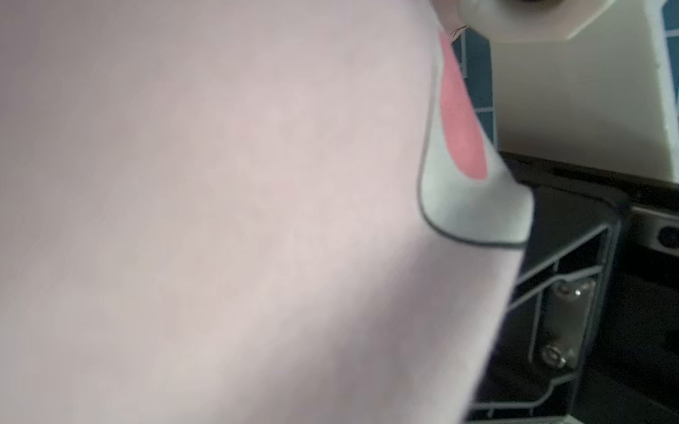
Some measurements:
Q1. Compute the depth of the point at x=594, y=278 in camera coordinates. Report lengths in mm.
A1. 108

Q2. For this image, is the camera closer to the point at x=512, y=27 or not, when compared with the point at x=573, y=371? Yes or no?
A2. Yes

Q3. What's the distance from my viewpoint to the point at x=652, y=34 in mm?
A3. 91

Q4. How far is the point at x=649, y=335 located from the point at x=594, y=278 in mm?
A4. 26

